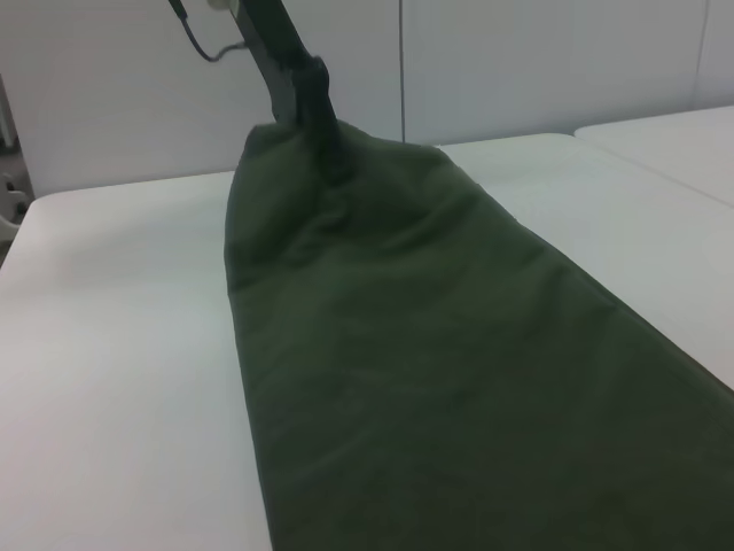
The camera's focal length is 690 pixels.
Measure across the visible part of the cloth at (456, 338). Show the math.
Actual span ≈ 25.6 cm
Opposite edges: (236, 338), (664, 338)
Span in pixels = 664 - 236 = 428 px
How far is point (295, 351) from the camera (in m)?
0.414
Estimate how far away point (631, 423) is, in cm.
33.9
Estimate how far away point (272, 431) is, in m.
0.350
